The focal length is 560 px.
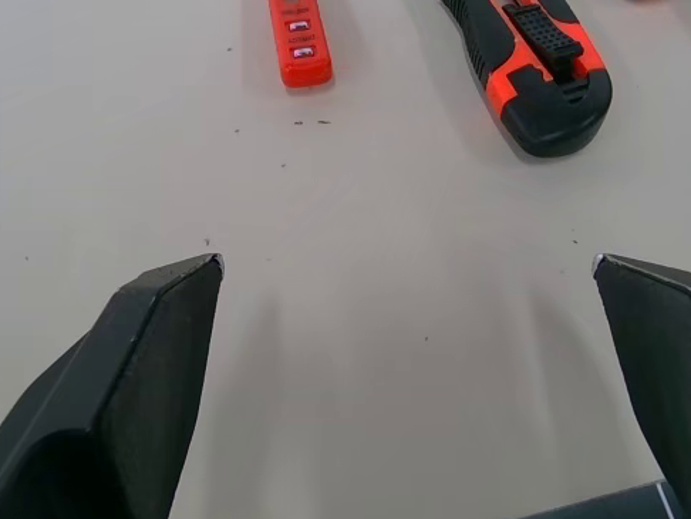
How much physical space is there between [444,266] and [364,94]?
0.069m

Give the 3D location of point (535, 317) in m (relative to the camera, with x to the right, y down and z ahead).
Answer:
(0.052, 0.016, 0.151)

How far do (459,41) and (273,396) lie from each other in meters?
0.138

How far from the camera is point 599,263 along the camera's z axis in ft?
0.334

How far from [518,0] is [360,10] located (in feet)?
0.192

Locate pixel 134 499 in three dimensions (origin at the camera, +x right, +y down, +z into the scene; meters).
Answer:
(-0.024, 0.028, 0.066)

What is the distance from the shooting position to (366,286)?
0.159 meters

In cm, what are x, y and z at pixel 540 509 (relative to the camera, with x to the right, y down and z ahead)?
(4.5, 5.7, 12.7)

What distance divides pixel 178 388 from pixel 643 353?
0.230ft

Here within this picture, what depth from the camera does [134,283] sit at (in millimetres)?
80

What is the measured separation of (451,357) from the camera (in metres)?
0.148

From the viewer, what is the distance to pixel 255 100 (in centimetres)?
19.2

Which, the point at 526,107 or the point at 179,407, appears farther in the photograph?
the point at 526,107

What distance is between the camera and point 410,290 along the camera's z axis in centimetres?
15.8

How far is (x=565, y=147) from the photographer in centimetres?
16.8

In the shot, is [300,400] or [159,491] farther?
[300,400]

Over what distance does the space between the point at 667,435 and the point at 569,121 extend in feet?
0.364

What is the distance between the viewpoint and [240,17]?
8.39 inches

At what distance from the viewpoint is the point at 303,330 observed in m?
0.154

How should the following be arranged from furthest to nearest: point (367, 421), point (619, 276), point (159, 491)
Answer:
point (367, 421) > point (619, 276) > point (159, 491)

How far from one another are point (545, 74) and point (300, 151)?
8.0 centimetres

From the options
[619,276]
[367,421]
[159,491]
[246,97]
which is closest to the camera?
[159,491]

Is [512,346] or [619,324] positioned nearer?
[619,324]
